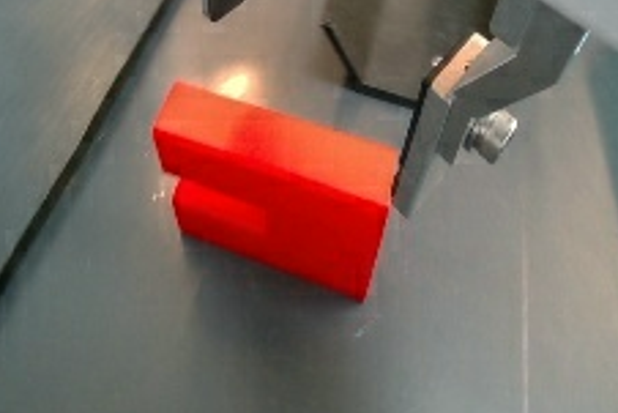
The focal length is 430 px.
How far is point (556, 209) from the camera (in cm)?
23.5
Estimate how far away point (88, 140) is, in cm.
25.9
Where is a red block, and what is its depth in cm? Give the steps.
Position in the image: (310, 201)
Edges: (159, 156), (384, 226)
Size in the image = sqrt((384 - 159)^2 + (226 - 156)^2) = 236 px
Actual size ≈ 9.9 cm
Depth = focal length * actual size / size in the image = 430 * 9.9 / 236 = 18.0 cm
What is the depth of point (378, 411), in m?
0.188
